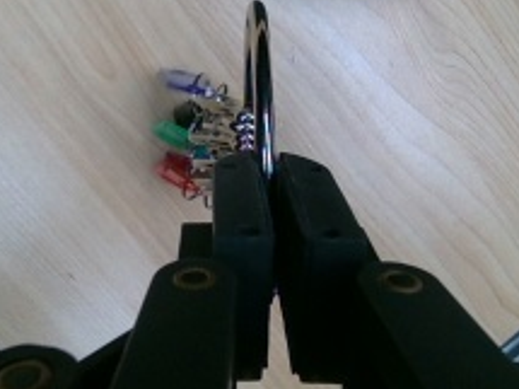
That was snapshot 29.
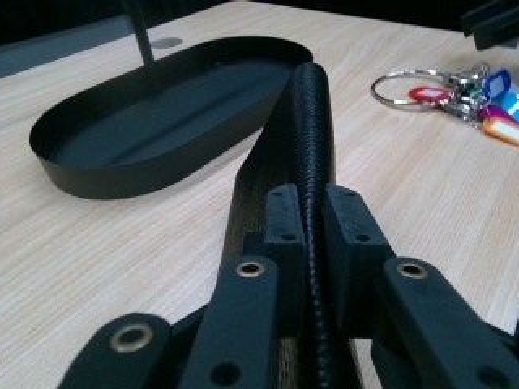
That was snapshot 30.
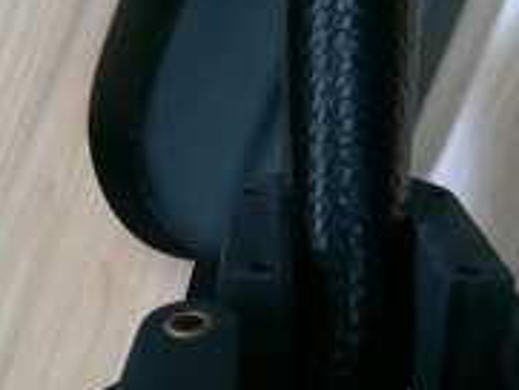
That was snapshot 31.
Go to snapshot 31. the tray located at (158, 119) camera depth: 31.3 cm
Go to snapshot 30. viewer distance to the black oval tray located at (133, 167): 25.4 cm
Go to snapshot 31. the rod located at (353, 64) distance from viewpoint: 8.8 cm
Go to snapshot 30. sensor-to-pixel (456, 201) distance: 24.3 cm
